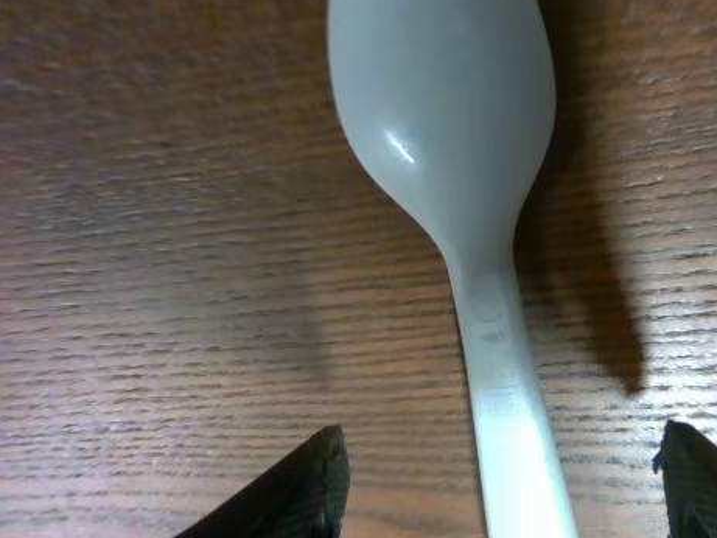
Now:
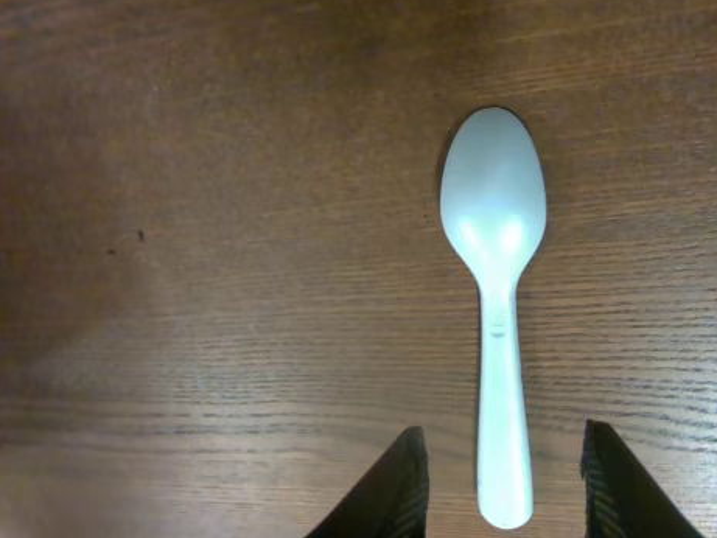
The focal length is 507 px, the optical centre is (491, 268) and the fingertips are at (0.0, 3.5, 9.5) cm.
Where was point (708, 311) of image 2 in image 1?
[680, 294]
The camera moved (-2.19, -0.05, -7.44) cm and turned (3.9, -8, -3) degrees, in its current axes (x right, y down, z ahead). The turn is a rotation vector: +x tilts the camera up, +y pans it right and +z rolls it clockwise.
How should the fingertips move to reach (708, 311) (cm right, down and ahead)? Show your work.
Match in image 1: (680, 294)
Lens distortion: small
Corrected for the turn = (680, 294) rotated by (-3.9, 8, 3) degrees = (765, 344)
Disparity in x = 765 - 708 = 57 px
Pixels from centre = 765 - 491 = 274 px
Depth = (focal length · move right - pixels from centre · move ahead) / disparity = (507 · (-2.19) - 274 · (-7.44)) / 57 = (-1110.33 - (-2038.56)) / 57 = 928.23 / 57 = 16.3 cm
Right of the camera = (x - centre x) · depth / focal length = (708 - 491) · 16.3 / 507 = 7.0 cm
Down from the camera = (y - centre y) · depth / focal length = (311 - 268) · 16.3 / 507 = 1.4 cm
From the fingertips = (right, down, depth) - fingertips = (7.0, 1.4, 16.3) - (0.0, 3.5, 9.5) = (7.0, -2.1, 6.8) cm
Is that point where the fingertips would close? no
